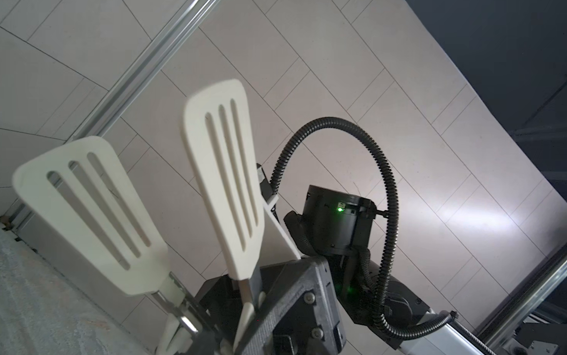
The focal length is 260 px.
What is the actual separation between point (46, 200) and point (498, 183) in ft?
2.944

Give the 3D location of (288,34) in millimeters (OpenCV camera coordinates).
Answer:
(7, -297, 610)

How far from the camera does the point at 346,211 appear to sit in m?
0.257

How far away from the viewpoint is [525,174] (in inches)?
28.82

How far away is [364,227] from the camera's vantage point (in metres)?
0.270

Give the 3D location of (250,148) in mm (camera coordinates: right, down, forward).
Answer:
(-18, -13, 130)

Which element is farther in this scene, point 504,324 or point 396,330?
point 504,324

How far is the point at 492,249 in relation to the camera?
72.4 centimetres

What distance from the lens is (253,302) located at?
0.142 metres

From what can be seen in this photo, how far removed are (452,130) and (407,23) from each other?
265mm

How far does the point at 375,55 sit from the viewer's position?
65.0 cm

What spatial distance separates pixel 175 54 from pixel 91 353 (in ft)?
1.877

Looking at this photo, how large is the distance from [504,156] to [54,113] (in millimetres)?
1011

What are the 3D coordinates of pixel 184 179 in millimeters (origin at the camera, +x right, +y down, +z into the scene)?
(-231, 6, 579)

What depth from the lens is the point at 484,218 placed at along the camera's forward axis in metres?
0.717

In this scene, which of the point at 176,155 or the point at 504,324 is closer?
the point at 176,155

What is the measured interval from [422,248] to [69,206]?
2.469 feet

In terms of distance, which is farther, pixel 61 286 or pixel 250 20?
pixel 250 20

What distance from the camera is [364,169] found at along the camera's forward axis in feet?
2.153

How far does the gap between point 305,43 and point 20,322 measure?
726 millimetres

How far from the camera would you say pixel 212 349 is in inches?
3.15

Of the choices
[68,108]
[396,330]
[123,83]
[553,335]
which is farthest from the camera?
[553,335]

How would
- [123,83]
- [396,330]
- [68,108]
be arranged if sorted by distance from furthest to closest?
[123,83]
[68,108]
[396,330]
